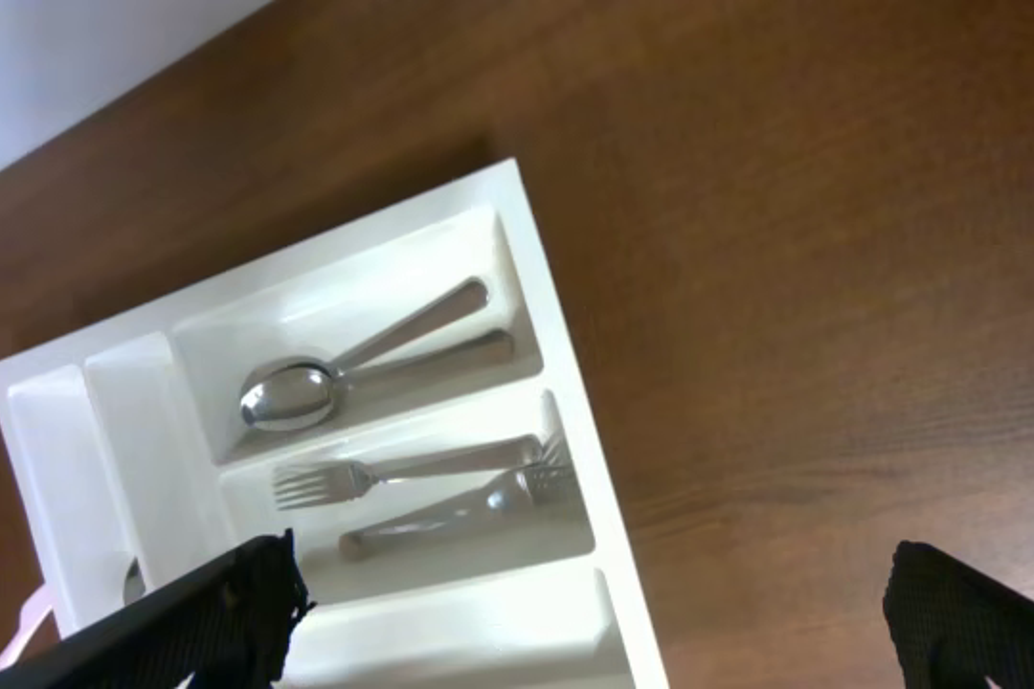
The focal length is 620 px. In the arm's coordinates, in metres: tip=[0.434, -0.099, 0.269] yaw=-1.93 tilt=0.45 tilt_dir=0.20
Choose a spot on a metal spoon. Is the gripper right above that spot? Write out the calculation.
Metal spoon: pixel (290, 395)
Where the gripper would land: (709, 381)
Error right in the picture ≈ -0.273 m
Error up in the picture ≈ -0.017 m
Picture right, in the arm's axes = (cos(yaw), sin(yaw)) = (cos(-1.93), sin(-1.93)) = (-0.352, -0.936)
Picture up, in the arm's axes = (-sin(yaw), cos(yaw)) = (0.936, -0.352)
Move = error right * picture right + error up * picture up = -0.273 * (-0.352, -0.936) + (-0.017) * (0.936, -0.352) = (0.080, 0.262) m
New position = tip + move = (0.434, -0.099) + (0.080, 0.262) = (0.514, 0.163) m
Distance to move = sqrt(0.080^2 + 0.262^2) = 0.274 m
Lined up (within 0.02 m)? 0.274 >= 0.02, so no
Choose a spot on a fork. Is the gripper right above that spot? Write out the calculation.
Fork: pixel (318, 485)
Where the gripper would land: (709, 381)
Error right in the picture ≈ -0.262 m
Error up in the picture ≈ -0.080 m
Picture right, in the arm's axes = (cos(yaw), sin(yaw)) = (cos(-1.93), sin(-1.93)) = (-0.352, -0.936)
Picture up, in the arm's axes = (-sin(yaw), cos(yaw)) = (0.936, -0.352)
Move = error right * picture right + error up * picture up = -0.262 * (-0.352, -0.936) + (-0.080) * (0.936, -0.352) = (0.017, 0.273) m
New position = tip + move = (0.434, -0.099) + (0.017, 0.273) = (0.451, 0.174) m
Distance to move = sqrt(0.017^2 + 0.273^2) = 0.274 m
Lined up (within 0.02 m)? 0.274 >= 0.02, so no
